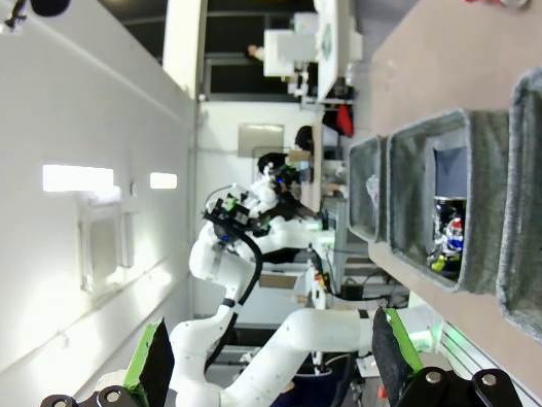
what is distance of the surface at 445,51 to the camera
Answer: about 57.4 cm
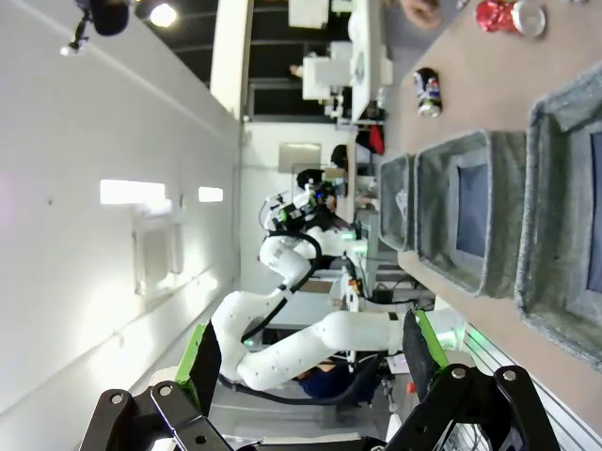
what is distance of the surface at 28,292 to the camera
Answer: about 149.5 cm
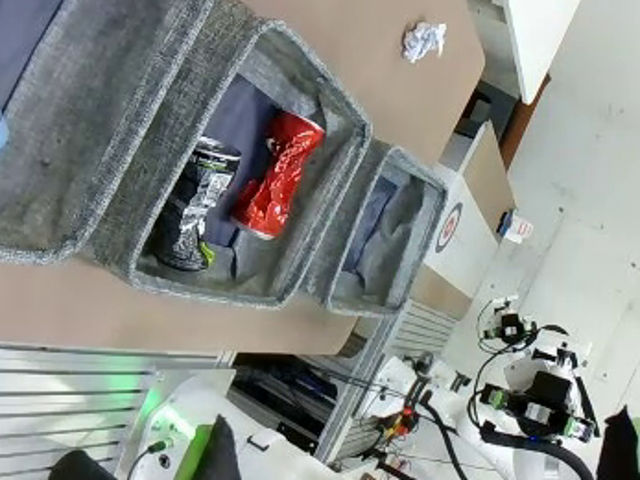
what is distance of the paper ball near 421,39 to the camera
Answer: about 83.9 cm
